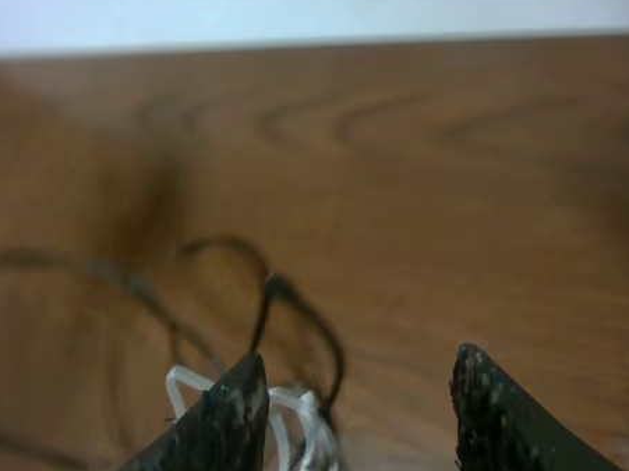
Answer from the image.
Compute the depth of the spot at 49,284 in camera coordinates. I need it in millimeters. 522 millimeters.
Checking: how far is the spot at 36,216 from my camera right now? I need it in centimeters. 58.6 centimeters.
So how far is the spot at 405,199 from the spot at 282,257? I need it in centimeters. 11.6 centimeters.
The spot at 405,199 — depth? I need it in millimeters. 365 millimeters.
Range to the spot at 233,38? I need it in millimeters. 534 millimeters.
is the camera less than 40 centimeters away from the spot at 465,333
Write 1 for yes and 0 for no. 1
